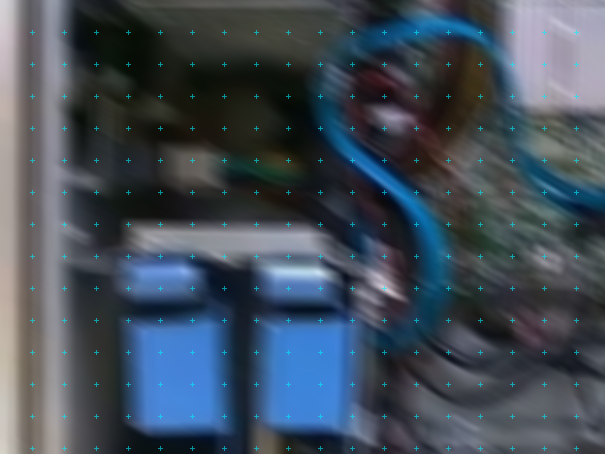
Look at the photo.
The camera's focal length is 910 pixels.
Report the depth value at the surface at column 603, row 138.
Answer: By my estimate, the surface at column 603, row 138 is 34.7 cm from the camera.
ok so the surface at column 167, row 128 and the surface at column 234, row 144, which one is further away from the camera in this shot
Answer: Comparing how far the surface at column 167, row 128 and the surface at column 234, row 144 are from the camera, the farther is the surface at column 234, row 144.
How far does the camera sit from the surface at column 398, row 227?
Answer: The picture puts the surface at column 398, row 227 at a depth of 29.4 cm.
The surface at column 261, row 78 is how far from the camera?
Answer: The surface at column 261, row 78 sits 33.1 cm from the camera.
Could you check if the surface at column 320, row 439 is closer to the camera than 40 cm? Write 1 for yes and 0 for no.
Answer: 1
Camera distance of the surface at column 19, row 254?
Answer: The z-distance from the camera to the surface at column 19, row 254 is 36.4 cm.
